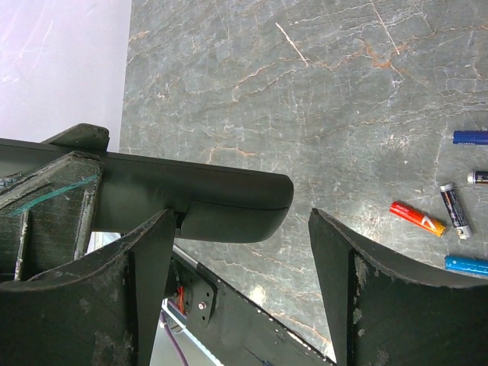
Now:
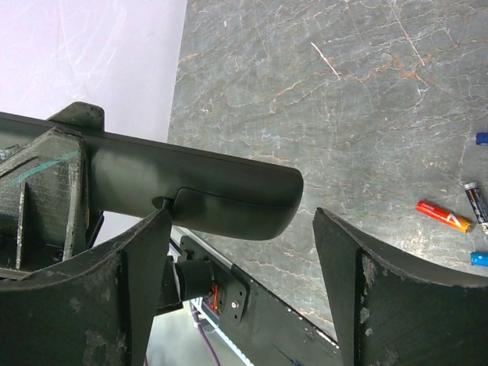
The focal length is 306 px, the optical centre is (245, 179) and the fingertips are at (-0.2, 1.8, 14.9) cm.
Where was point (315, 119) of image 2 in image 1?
[281, 109]
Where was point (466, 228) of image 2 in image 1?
[441, 231]
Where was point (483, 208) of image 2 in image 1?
[459, 212]
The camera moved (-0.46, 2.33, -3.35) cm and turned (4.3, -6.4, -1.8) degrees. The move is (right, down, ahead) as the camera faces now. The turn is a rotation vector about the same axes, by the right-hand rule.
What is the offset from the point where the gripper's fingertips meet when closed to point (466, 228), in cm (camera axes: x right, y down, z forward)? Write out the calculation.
Same point in image 1: (441, 231)
Lens distortion: small
Without the rotation = (441, 231) rotated by (-4.3, 6.4, 1.8) degrees = (495, 268)
Disparity in y = 268 − 228 = 40 px
Pixels from centre = 268 − 179 = 89 px
Depth = (focal length × move down − pixels from centre × move ahead) / disparity = (306 × 2.33 − 89 × (-3.35)) / 40 = (712.98 − (-298.15)) / 40 = 1011.13 / 40 = 25.3 cm
Right of the camera ≈ 18.6 cm
Down from the camera ≈ 4.0 cm
From the fingertips = (right, down, depth) − fingertips = (18.6, 4.0, 25.3) − (-0.2, 1.8, 14.9) = (18.8, 2.2, 10.4) cm
Is that point where the fingertips would close? no
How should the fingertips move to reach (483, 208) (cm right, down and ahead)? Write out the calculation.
Same point in image 1: (459, 212)
Lens distortion: small
Without the rotation = (459, 212) rotated by (-4.3, 6.4, 1.8) degrees = (516, 248)
Disparity in y = 248 − 208 = 40 px
Pixels from centre = 248 − 179 = 69 px
Depth = (focal length × move down − pixels from centre × move ahead) / disparity = (306 × 2.33 − 69 × (-3.35)) / 40 = (712.98 − (-231.15)) / 40 = 944.13 / 40 = 23.6 cm
Right of the camera ≈ 18.6 cm
Down from the camera ≈ 2.3 cm
From the fingertips = (right, down, depth) − fingertips = (18.6, 2.3, 23.6) − (-0.2, 1.8, 14.9) = (18.8, 0.5, 8.7) cm
Is that point where the fingertips would close? no
